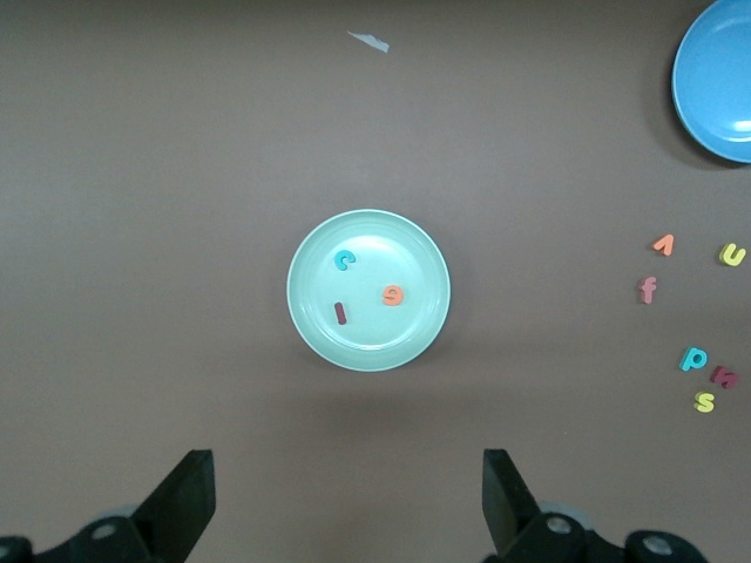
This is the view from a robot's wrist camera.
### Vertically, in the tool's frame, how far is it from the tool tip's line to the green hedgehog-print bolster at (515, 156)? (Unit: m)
no green hedgehog-print bolster in this image

### The green plate at (405, 251) — how far ahead of the fingertips along the approach axis? (Unit: m)
approx. 0.408m

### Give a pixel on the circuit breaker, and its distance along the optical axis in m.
not visible

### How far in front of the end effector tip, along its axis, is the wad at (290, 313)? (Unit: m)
not in this picture

